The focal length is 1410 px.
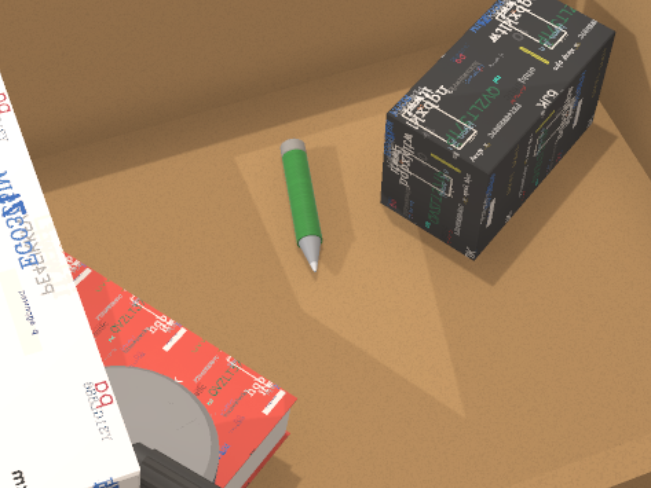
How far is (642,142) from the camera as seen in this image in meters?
0.837

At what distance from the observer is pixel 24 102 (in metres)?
0.803

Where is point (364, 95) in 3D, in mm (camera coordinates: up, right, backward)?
(92, 24, -876)

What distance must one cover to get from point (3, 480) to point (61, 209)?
0.460 meters

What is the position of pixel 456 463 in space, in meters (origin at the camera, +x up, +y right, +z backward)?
(-0.115, 0.068, -0.736)

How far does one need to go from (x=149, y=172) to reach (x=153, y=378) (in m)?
0.242

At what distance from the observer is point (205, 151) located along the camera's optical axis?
0.850 m

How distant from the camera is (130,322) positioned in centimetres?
70.8

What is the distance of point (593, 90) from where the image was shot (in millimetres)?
825

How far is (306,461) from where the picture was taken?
28.97 inches

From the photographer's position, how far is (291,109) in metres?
0.869

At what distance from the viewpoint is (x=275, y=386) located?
0.695 m

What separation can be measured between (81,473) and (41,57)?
44.0cm

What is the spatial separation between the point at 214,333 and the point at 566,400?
0.195 m
